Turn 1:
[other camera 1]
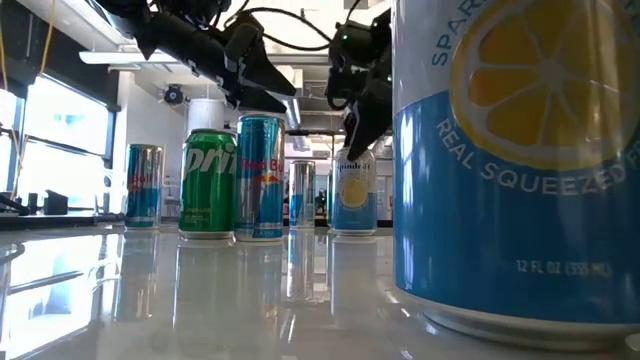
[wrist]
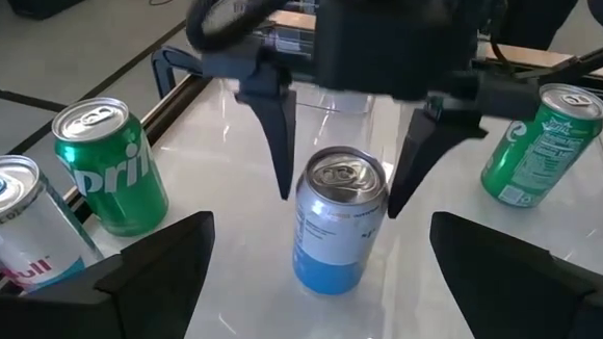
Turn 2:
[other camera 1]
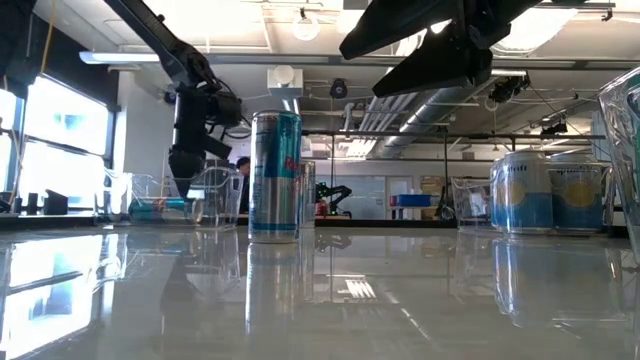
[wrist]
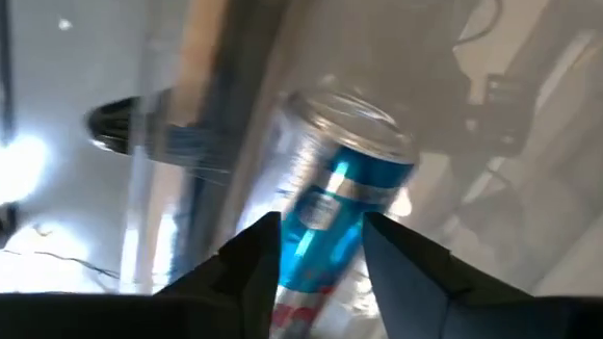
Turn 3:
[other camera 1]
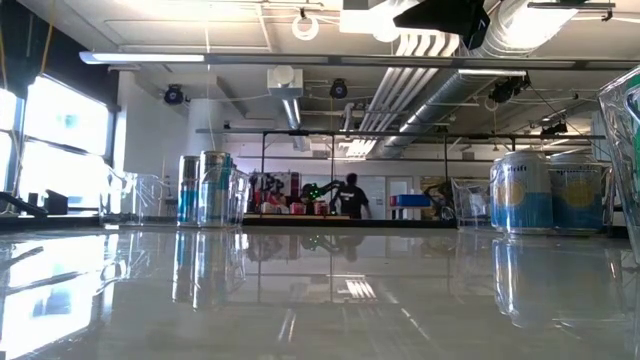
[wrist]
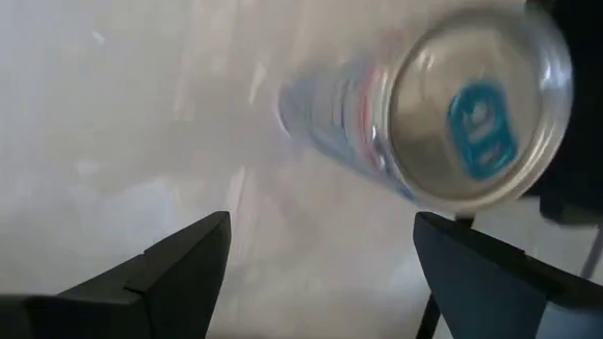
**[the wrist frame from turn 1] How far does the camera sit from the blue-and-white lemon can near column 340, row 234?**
Somewhere near 8.7 in.

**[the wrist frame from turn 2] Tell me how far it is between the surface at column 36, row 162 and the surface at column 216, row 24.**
It comes to 7.0 in.

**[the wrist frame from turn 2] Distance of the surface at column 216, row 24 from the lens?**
Somewhere near 5.6 in.

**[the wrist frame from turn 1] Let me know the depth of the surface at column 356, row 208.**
Maybe 8.3 in.

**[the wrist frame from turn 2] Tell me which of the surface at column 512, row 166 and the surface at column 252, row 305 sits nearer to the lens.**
It looks like the surface at column 252, row 305 is nearer.

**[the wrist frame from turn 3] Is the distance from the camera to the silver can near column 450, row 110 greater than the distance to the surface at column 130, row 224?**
No

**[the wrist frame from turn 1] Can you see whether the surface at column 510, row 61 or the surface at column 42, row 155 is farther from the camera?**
That would be the surface at column 42, row 155.

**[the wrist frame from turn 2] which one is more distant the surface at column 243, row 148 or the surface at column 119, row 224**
The surface at column 119, row 224 is further away.

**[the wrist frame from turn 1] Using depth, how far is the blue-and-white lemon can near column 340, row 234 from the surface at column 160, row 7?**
Approximately 139.9 in.

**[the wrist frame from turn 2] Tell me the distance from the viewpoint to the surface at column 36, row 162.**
Its depth is about 8.9 in.

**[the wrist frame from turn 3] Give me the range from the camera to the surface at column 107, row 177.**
The camera is 7.3 in from the surface at column 107, row 177.

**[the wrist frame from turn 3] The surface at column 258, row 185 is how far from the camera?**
Maybe 8.3 in.

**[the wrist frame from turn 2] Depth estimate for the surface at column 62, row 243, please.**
Maybe 9.9 in.

